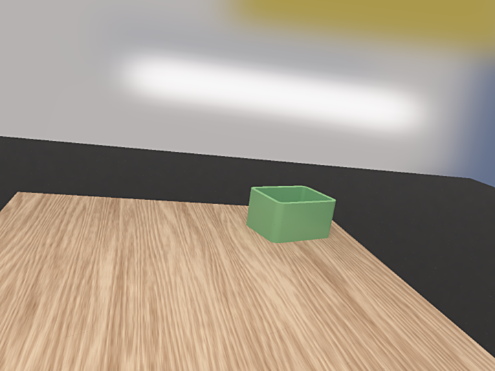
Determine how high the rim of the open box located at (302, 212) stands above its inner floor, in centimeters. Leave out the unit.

7.7

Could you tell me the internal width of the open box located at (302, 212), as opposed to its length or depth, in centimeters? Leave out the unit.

10.3

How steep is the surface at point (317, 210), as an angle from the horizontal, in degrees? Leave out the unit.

90

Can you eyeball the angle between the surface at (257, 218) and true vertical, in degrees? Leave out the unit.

0

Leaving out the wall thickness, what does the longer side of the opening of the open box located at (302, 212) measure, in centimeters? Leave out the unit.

14.4

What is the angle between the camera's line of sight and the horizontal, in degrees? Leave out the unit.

14

